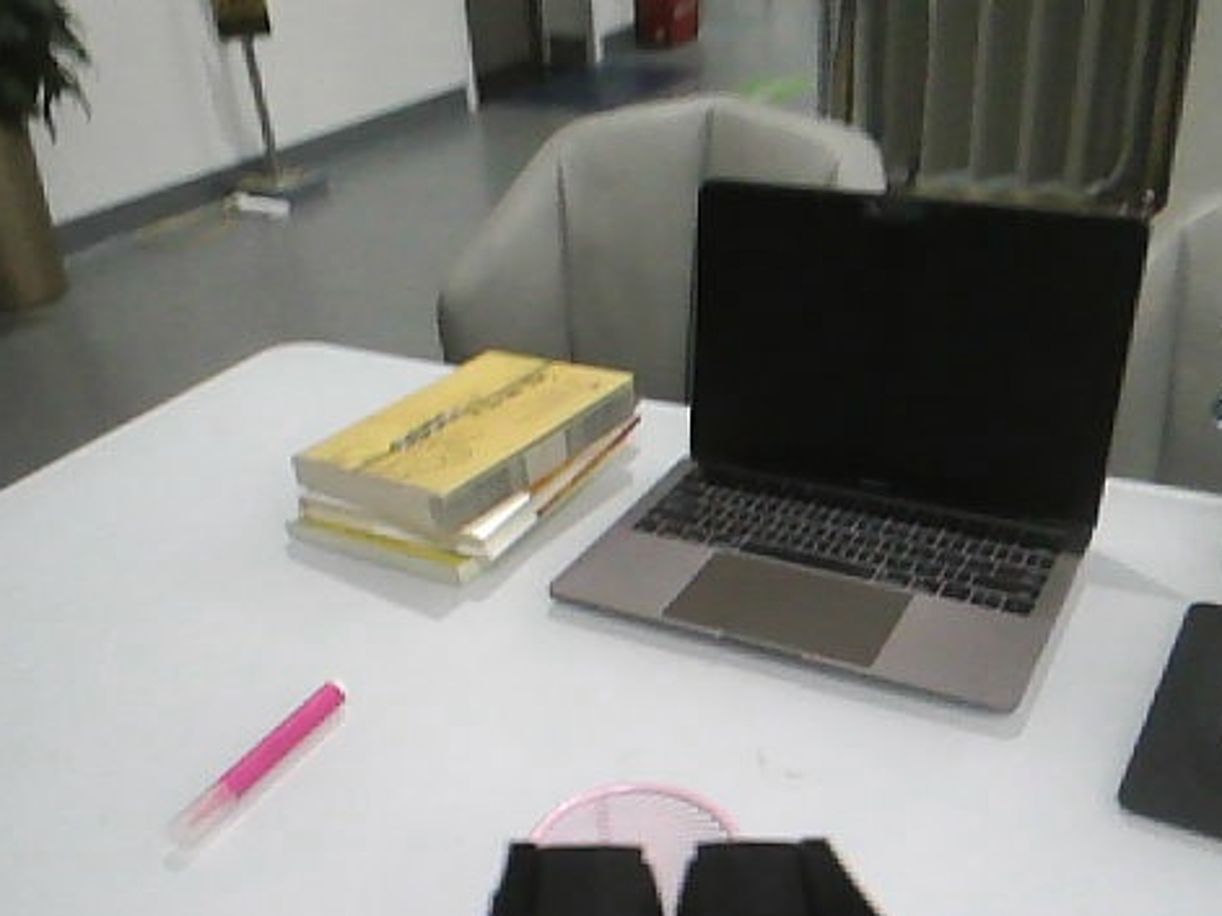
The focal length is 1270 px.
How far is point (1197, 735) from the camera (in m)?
0.683
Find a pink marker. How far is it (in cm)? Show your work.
Position in the image: (193, 829)
Edge pixels: (175, 845), (337, 683)
Apparent size = √((337 − 175)² + (845 − 683)²) = 229 px
True size ≈ 12.5 cm
Distance from the camera = focal length × true size / apparent size = 1270 × 12.5 / 229 = 69.3 cm
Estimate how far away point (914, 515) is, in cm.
87.3
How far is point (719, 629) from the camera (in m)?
0.772
